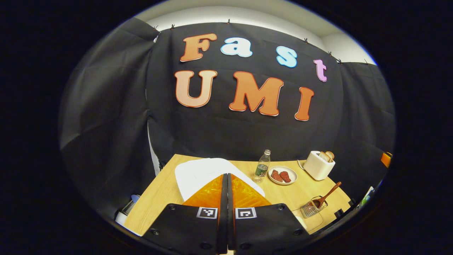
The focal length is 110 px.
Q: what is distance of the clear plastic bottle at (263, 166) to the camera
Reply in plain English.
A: About 51.4 centimetres.
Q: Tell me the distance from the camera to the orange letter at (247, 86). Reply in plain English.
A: It's about 71.0 centimetres away.
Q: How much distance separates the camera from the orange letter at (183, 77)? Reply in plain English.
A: It's 71.8 centimetres away.
